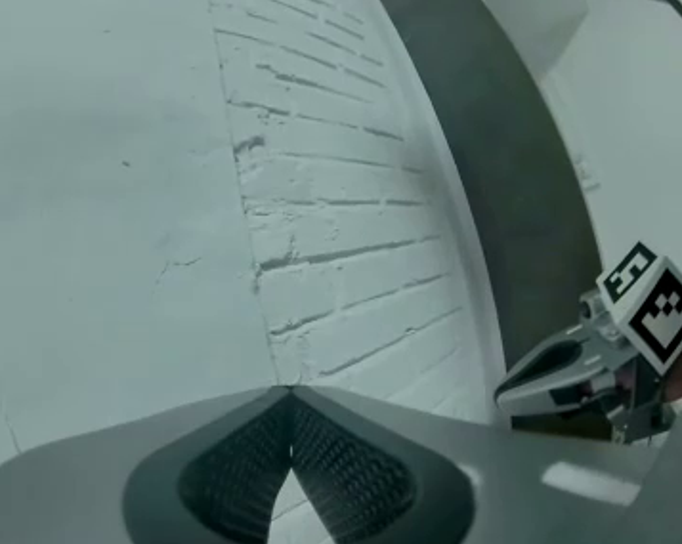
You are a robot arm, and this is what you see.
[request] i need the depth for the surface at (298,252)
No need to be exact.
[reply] Estimated at 305 mm.
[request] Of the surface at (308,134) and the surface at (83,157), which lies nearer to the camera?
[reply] the surface at (83,157)
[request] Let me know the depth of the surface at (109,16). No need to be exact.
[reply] It's roughly 184 mm from the lens.
